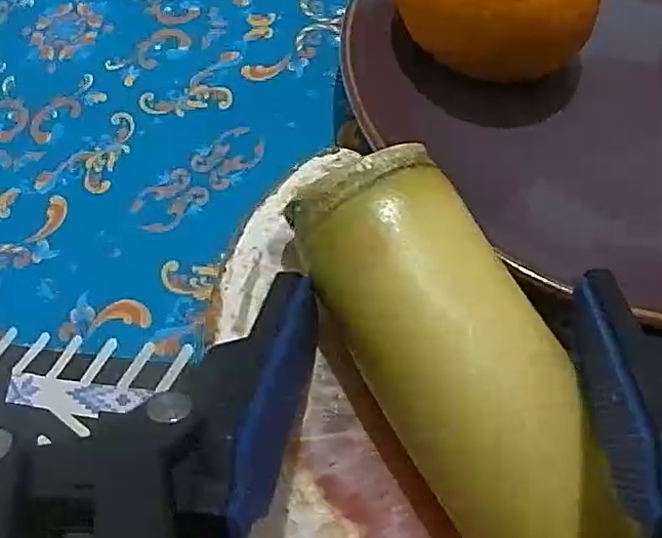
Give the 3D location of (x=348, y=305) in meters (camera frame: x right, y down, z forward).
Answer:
(0.003, 0.007, 0.117)

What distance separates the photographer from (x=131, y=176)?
18.1 centimetres

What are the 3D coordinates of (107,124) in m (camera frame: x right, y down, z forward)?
(-0.074, -0.043, 0.192)

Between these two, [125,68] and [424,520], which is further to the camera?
[125,68]

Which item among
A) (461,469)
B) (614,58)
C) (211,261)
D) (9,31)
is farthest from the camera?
(9,31)

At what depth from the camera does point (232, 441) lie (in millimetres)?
82

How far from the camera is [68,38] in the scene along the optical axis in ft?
0.696

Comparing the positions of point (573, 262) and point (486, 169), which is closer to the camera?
point (573, 262)

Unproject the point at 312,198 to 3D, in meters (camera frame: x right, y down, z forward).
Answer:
(-0.004, -0.014, 0.122)

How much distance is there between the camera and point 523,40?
159 mm

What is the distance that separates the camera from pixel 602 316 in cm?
9.6

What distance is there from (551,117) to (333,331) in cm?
9.9

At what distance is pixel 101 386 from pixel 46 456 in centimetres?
7.2

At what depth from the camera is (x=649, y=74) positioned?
185mm

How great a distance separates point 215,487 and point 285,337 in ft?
0.110

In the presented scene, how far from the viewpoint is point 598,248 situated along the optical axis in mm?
150

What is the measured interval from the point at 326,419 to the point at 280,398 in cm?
3.0

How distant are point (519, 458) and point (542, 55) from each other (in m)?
0.118

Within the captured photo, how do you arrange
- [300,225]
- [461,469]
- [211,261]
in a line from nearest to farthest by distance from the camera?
[461,469] → [300,225] → [211,261]

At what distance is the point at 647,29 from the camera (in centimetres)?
19.6

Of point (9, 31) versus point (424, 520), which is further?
point (9, 31)

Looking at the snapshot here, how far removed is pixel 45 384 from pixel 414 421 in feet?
0.311

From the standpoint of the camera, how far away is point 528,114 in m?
0.177
